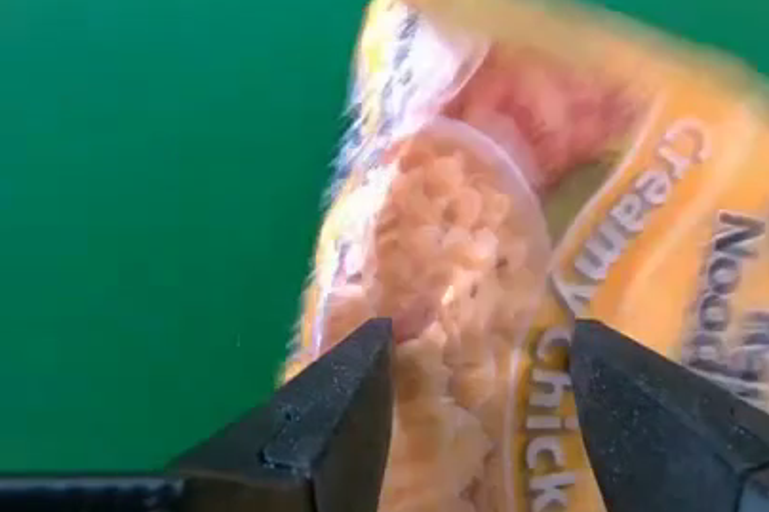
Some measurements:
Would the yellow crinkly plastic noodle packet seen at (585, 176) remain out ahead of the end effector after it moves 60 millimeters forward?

no

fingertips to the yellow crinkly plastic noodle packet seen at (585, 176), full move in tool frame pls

2.2 centimeters to the right / 2.4 centimeters up / 2.6 centimeters forward

